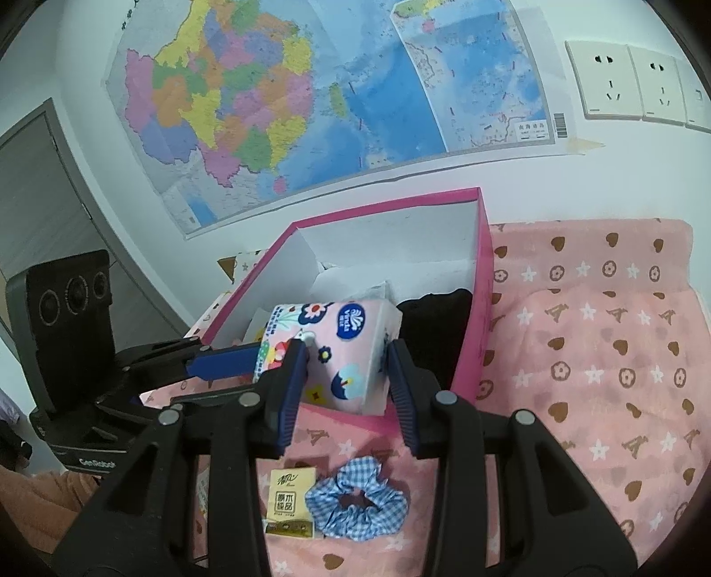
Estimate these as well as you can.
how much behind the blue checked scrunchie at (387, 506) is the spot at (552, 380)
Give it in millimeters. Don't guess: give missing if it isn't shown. about 25 millimetres
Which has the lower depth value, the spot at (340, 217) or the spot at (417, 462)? the spot at (417, 462)
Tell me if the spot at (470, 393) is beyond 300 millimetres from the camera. no
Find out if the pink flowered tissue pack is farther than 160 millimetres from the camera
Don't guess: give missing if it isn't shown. no
